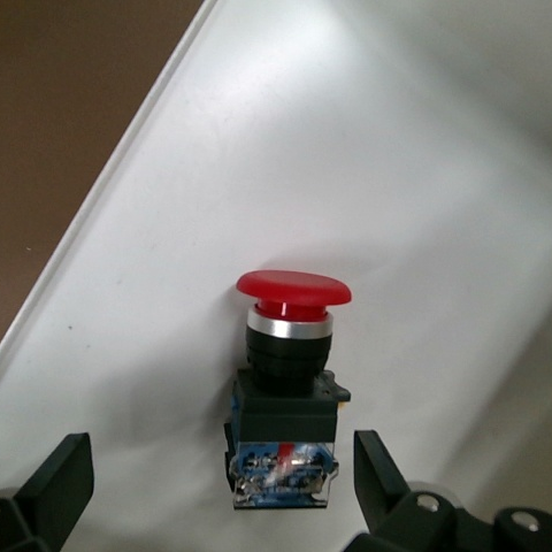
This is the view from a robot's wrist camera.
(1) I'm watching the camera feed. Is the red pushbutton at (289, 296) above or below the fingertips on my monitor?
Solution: Above
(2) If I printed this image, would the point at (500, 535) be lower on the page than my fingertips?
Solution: Yes
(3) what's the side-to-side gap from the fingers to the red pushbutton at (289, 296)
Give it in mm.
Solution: Right: 23 millimeters
